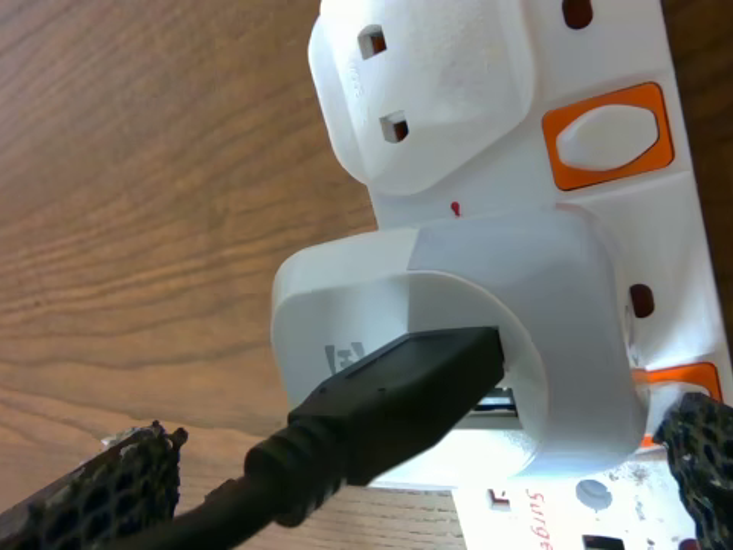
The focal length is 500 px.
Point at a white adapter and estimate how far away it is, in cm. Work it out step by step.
Position in the image: (503, 107)
Endpoints: (333, 242), (704, 242)
Size in pixels = 704 - 333 = 371 px
True size ≈ 6.9 cm
Distance from the camera = focal length · true size / size in pixels = 500 · 6.9 / 371 = 9.3 cm
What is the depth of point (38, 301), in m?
0.258
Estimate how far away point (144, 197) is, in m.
0.197
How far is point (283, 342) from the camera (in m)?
0.097
